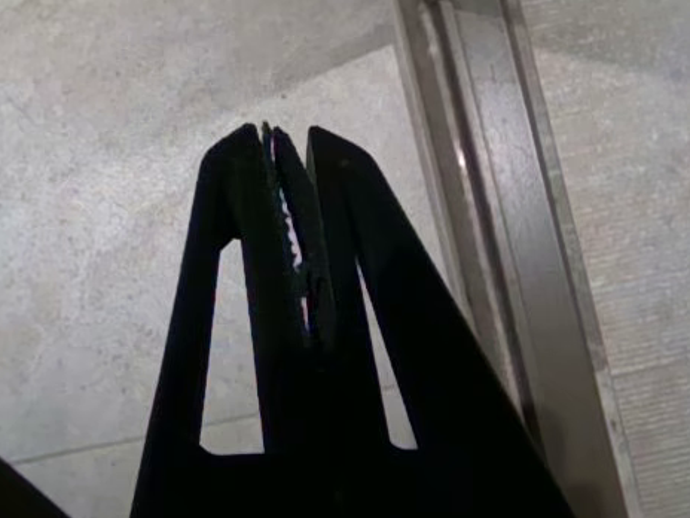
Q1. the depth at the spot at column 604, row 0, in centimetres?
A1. 61.1 centimetres

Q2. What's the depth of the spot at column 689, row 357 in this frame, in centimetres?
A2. 61.1 centimetres

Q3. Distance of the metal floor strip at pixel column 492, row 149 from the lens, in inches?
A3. 22.1 inches

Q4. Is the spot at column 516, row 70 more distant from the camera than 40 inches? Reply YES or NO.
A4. NO

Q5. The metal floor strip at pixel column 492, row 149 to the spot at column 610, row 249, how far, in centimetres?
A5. 10.3 centimetres

